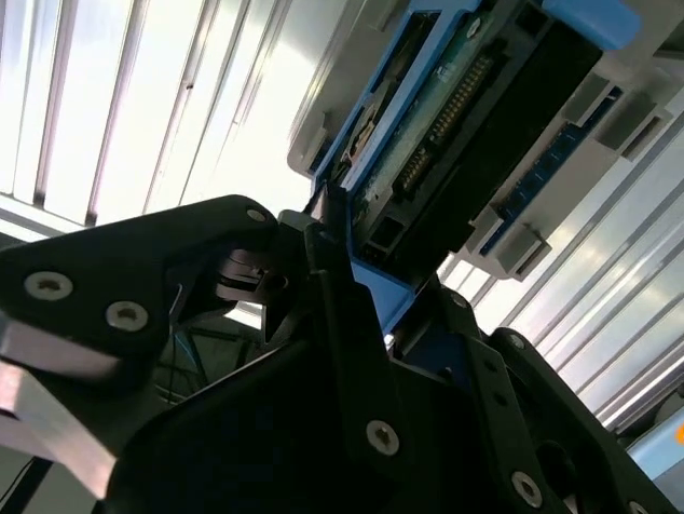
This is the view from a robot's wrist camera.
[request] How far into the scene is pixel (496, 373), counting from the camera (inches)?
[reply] 3.8in
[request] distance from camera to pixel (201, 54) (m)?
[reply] 0.278m
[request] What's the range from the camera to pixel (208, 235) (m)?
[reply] 0.097m
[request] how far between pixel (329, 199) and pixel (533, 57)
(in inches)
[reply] 3.0in
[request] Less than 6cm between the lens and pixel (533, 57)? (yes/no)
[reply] No
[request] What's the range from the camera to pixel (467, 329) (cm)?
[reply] 11.8cm
